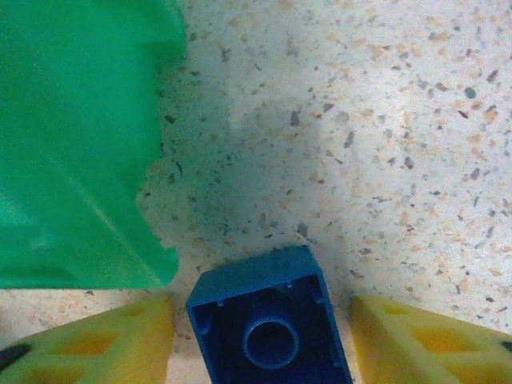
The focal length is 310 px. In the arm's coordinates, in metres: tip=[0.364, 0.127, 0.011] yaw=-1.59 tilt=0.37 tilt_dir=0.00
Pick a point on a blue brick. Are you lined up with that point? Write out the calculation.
Blue brick: pixel (267, 340)
Spot straight below the gripper: (261, 311)
Error right in the image ≈ 0.002 m
Error up in the image ≈ 0.000 m
Image right, in the arm's axes = (cos(yaw), sin(yaw)) = (cos(-1.59), sin(-1.59)) = (-0.019, -1.000)
Image up, in the arm's axes = (-sin(yaw), cos(yaw)) = (1.000, -0.019)
Move = error right × image right + error up × image up = 0.002 × (-0.019, -1.000) + 0.000 × (1.000, -0.019) = (0.000, -0.002) m
New position = tip + move = (0.364, 0.127) + (0.000, -0.002) = (0.364, 0.125) m
Length of the move = √(0.000² + (-0.002)²) = 0.002 m
Lined up (within 0.02 m)? 0.002 < 0.02, so yes
